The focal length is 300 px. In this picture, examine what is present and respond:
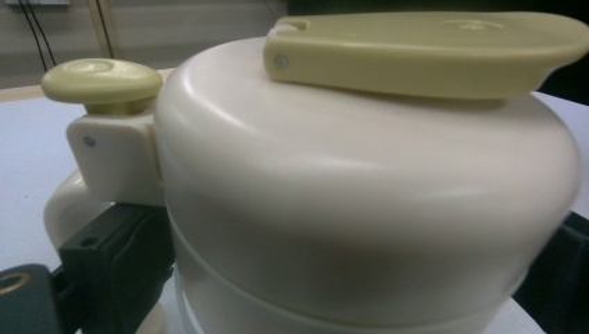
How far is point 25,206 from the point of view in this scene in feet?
0.587

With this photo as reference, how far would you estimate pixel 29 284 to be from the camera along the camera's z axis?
0.176 ft

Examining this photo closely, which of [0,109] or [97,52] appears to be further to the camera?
[97,52]

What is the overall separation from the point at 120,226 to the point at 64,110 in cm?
28.4

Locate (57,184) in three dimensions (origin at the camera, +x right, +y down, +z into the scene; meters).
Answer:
(-0.156, 0.011, 0.196)

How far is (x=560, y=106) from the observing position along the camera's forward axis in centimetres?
37.4

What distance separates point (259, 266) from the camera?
47 millimetres

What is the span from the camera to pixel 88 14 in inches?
44.13

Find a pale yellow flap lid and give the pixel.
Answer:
[424, 43]

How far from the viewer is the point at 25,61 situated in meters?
1.061

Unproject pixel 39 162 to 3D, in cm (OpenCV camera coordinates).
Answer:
(-18.2, -0.4, 21.3)

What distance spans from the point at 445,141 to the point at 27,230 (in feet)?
0.695

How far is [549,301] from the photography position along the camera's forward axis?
0.199 feet

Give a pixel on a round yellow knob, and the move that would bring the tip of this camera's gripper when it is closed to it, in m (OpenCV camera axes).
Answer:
(102, 78), offset (-0.044, -0.023, -0.059)

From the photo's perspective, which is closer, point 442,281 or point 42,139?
point 442,281

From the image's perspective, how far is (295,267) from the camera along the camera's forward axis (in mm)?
45

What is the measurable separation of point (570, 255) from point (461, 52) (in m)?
0.046

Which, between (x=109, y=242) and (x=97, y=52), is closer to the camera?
(x=109, y=242)

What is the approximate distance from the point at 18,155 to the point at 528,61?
29.2 cm
